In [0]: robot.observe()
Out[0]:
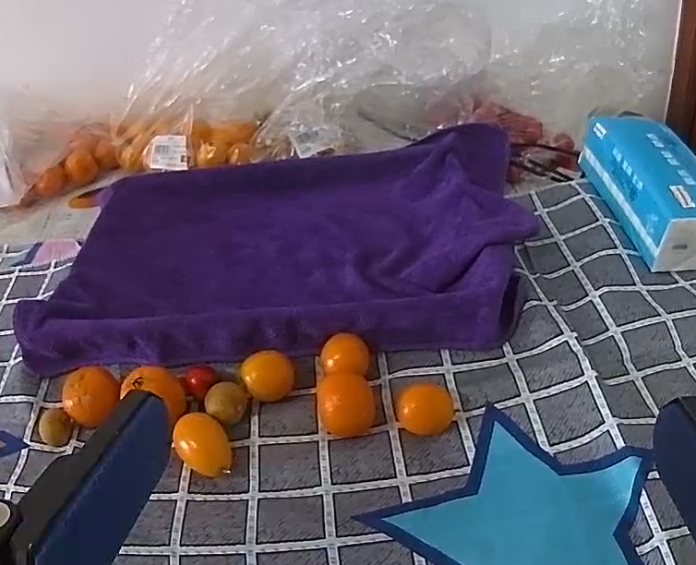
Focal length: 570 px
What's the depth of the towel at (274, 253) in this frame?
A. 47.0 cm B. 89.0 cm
A
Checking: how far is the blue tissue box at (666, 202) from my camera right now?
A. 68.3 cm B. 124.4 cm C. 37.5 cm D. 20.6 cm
C
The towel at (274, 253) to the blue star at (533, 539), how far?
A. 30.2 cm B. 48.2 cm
A
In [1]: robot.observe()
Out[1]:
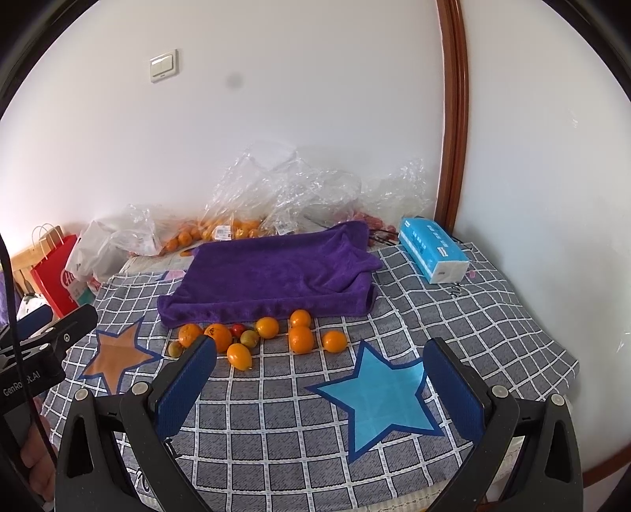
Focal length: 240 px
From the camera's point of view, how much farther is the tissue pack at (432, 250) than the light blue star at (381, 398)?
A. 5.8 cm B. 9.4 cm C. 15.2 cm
C
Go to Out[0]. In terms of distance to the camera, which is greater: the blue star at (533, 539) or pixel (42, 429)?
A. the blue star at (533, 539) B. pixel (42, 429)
B
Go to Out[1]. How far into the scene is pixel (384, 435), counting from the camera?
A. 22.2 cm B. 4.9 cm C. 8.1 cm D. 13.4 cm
A
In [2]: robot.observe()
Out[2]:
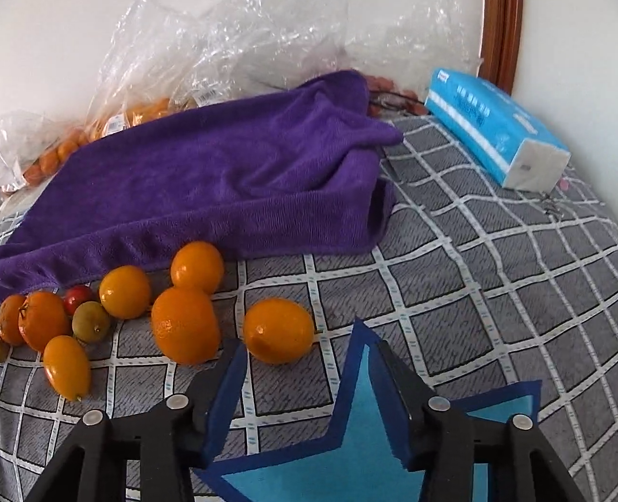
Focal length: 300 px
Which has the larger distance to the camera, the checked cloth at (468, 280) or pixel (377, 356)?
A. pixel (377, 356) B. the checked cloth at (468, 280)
B
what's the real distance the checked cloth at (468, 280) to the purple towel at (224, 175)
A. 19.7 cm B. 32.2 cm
A
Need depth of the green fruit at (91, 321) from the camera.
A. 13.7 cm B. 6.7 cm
A
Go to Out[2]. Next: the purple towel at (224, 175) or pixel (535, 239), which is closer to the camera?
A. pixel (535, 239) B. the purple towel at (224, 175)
A
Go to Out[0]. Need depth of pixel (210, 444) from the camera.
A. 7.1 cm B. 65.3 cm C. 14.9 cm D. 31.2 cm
D
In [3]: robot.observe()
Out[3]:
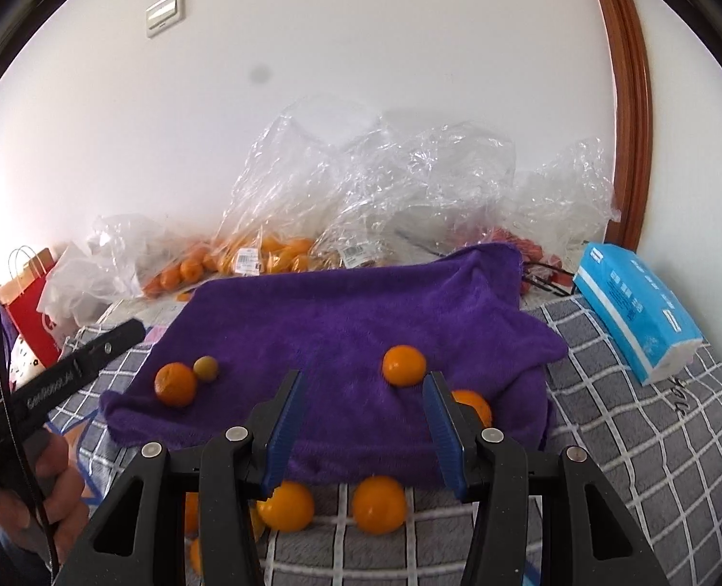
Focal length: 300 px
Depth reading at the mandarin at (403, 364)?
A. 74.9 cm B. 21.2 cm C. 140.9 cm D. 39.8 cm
B
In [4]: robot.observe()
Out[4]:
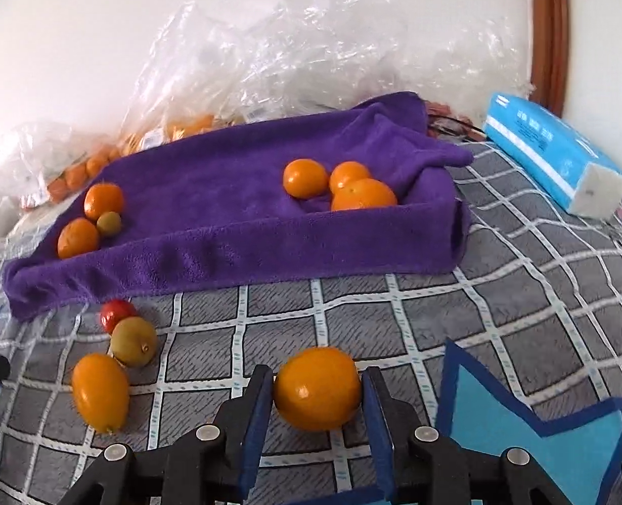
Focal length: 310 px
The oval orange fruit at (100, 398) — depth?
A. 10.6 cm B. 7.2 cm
A
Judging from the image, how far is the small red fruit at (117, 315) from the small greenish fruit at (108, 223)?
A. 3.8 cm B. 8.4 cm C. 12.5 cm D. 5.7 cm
C
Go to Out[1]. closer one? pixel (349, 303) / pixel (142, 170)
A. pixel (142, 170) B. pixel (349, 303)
B
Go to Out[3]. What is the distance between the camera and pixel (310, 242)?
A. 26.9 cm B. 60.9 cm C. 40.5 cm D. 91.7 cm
C
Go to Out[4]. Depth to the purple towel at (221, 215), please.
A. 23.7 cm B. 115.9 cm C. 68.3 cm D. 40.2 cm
A
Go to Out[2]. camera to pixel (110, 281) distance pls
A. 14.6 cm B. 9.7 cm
A
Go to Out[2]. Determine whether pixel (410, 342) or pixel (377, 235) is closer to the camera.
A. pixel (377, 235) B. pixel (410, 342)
B
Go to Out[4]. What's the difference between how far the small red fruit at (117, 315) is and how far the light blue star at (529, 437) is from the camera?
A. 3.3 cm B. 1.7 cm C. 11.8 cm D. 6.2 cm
D
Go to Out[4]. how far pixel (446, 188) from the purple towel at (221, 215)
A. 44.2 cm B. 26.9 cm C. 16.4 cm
C
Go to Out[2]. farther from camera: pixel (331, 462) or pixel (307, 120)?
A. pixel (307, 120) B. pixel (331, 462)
A
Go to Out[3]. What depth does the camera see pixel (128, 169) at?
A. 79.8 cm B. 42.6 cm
B
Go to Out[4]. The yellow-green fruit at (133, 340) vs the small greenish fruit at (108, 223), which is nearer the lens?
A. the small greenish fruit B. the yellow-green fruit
B
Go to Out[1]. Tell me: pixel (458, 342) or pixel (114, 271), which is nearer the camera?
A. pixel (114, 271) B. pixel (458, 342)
B
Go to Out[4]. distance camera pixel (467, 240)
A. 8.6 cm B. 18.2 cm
B
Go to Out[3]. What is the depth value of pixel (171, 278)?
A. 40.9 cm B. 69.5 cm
A
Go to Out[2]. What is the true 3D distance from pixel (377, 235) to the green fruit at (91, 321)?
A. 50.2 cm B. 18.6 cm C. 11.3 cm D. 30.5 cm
B
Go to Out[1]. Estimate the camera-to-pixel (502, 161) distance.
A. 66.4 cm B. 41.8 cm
B
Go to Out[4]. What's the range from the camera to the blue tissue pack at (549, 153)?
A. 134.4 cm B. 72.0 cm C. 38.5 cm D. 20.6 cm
D
